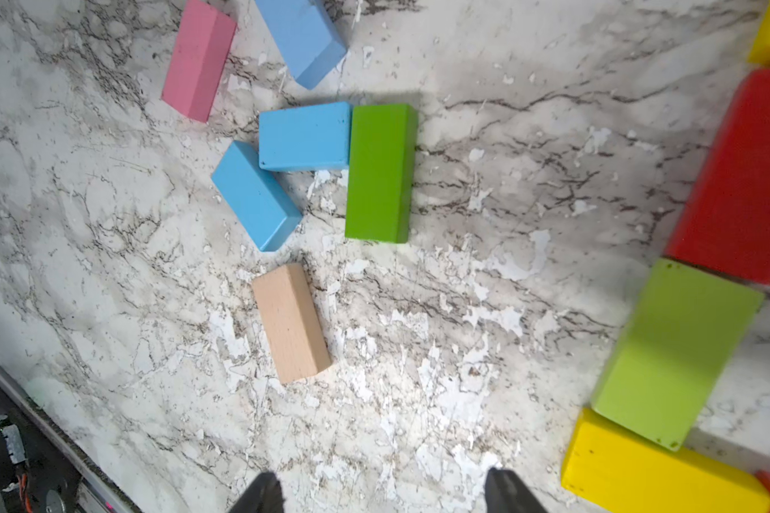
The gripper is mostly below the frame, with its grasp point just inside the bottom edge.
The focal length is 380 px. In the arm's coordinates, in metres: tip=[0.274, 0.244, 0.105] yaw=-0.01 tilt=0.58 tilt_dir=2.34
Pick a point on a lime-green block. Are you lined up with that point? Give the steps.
Lime-green block: pixel (674, 349)
Spot straight below the gripper: (464, 379)
Offset right in the picture ≈ 0.079 m
Offset up in the picture ≈ 0.025 m
Picture right, in the arm's axes = (cos(yaw), sin(yaw)) = (cos(-0.01), sin(-0.01)) = (1.000, -0.010)
Picture up, in the arm's axes = (-sin(yaw), cos(yaw)) = (0.010, 1.000)
Move = offset right × picture right + offset up × picture up = 0.079 × (1.000, -0.010) + 0.025 × (0.010, 1.000) = (0.079, 0.024) m
Target = tip + move = (0.274, 0.244) + (0.079, 0.024) = (0.353, 0.268) m
Distance to move = √(0.079² + 0.024²) = 0.083 m
Lined up (within 0.02 m)? 0.083 ≥ 0.02, so no
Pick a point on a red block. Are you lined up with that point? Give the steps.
Red block: pixel (769, 172)
Spot straight below the gripper: (464, 379)
Offset right in the picture ≈ 0.101 m
Offset up in the picture ≈ 0.082 m
Picture right, in the arm's axes = (cos(yaw), sin(yaw)) = (cos(-0.01), sin(-0.01)) = (1.000, -0.010)
Picture up, in the arm's axes = (-sin(yaw), cos(yaw)) = (0.010, 1.000)
Move = offset right × picture right + offset up × picture up = 0.101 × (1.000, -0.010) + 0.082 × (0.010, 1.000) = (0.102, 0.081) m
Target = tip + move = (0.274, 0.244) + (0.102, 0.081) = (0.376, 0.325) m
Distance to move = √(0.102² + 0.081²) = 0.130 m
Lined up (within 0.02 m)? 0.130 ≥ 0.02, so no
